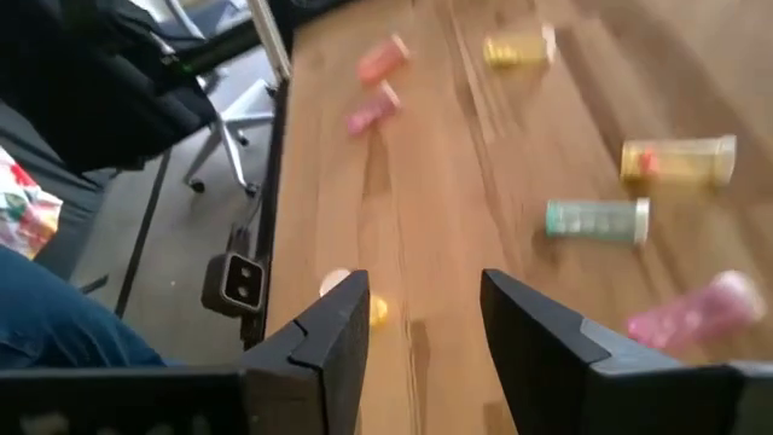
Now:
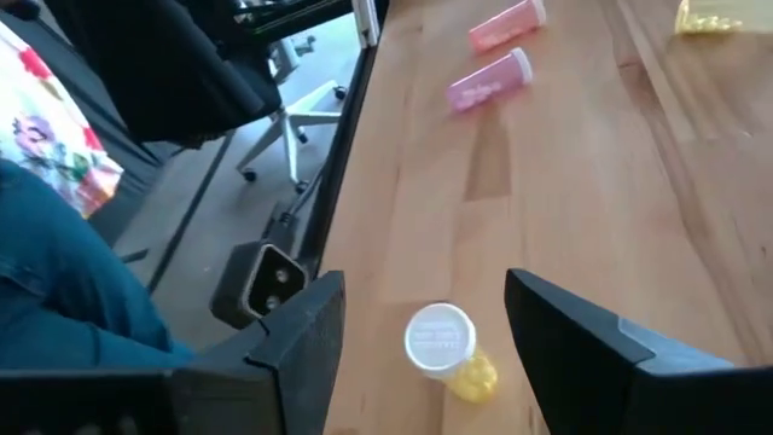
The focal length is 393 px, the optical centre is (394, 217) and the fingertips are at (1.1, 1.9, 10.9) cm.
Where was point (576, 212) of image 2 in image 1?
[429, 200]
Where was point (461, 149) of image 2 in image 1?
[358, 163]
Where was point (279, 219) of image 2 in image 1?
[236, 235]
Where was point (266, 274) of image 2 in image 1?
[235, 274]
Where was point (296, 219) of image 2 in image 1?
[249, 233]
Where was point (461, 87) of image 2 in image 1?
[354, 116]
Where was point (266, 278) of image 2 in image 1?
[235, 276]
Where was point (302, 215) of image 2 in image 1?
[253, 227]
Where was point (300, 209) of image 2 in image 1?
[251, 222]
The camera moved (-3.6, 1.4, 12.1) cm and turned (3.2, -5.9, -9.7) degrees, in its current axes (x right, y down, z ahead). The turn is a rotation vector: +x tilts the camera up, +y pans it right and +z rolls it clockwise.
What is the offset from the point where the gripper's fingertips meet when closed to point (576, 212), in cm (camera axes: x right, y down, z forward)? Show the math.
Same point in image 1: (429, 200)
Lens distortion: small
With the camera's turn undone = (429, 200) rotated by (-3.2, 5.9, 9.7) degrees = (471, 231)
Disparity in x = 471 - 576 = -105 px
Pixels from centre = 471 - 394 = 77 px
Depth = (focal length · move right - pixels from centre · move ahead) / disparity = (393 · (-3.6) - 77 · 12.1) / (-105) = (-1414.8 - 931.7) / (-105) = -2346.5 / (-105) = 22.3 cm
Right of the camera = (x - centre x) · depth / focal length = (576 - 394) · 22.3 / 393 = 10.3 cm
Down from the camera = (y - centre y) · depth / focal length = (212 - 217) · 22.3 / 393 = -0.3 cm
Offset = (right, down, depth) - fingertips = (10.3, -0.3, 22.3) - (1.1, 1.9, 10.9) = (9.2, -2.2, 11.4) cm
Between the fingers? no
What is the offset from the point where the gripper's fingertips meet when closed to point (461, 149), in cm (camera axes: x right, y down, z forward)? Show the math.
Same point in image 1: (358, 163)
Lens distortion: small
With the camera's turn undone = (358, 163) rotated by (-3.2, 5.9, 9.7) degrees = (406, 183)
Disparity in x = 406 - 461 = -55 px
Pixels from centre = 406 - 394 = 12 px
Depth = (focal length · move right - pixels from centre · move ahead) / disparity = (393 · (-3.6) - 12 · 12.1) / (-55) = (-1414.8 - 145.2) / (-55) = -1560 / (-55) = 28.4 cm
Right of the camera = (x - centre x) · depth / focal length = (461 - 394) · 28.4 / 393 = 4.8 cm
Down from the camera = (y - centre y) · depth / focal length = (149 - 217) · 28.4 / 393 = -4.9 cm
Offset = (right, down, depth) - fingertips = (4.8, -4.9, 28.4) - (1.1, 1.9, 10.9) = (3.7, -6.8, 17.5) cm
Between the fingers? no
